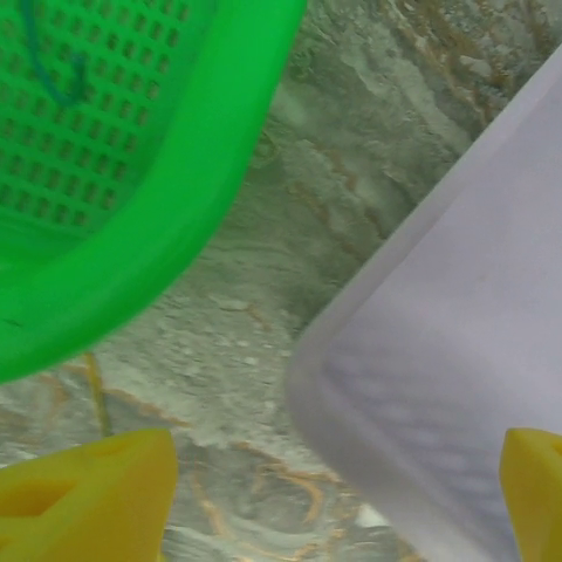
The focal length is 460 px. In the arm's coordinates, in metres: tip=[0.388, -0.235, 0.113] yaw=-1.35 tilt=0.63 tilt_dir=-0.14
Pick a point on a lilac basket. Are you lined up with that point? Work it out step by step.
Lilac basket: at (513, 294)
Spot straight below the gripper: (281, 401)
Offset right in the picture: about 0.103 m
Offset up in the picture: about 0.043 m
Picture right, in the arm's axes = (cos(yaw), sin(yaw)) = (cos(-1.35), sin(-1.35)) = (0.219, -0.976)
Picture up, in the arm's axes = (-sin(yaw), cos(yaw)) = (0.976, 0.219)
Move = offset right * picture right + offset up * picture up = 0.103 * (0.219, -0.976) + 0.043 * (0.976, 0.219) = (0.065, -0.091) m
New position = tip + move = (0.388, -0.235) + (0.065, -0.091) = (0.453, -0.326) m
Length of the move = sqrt(0.065^2 + (-0.091)^2) = 0.112 m
Lined up (within 0.02 m)? 0.112 >= 0.02, so no
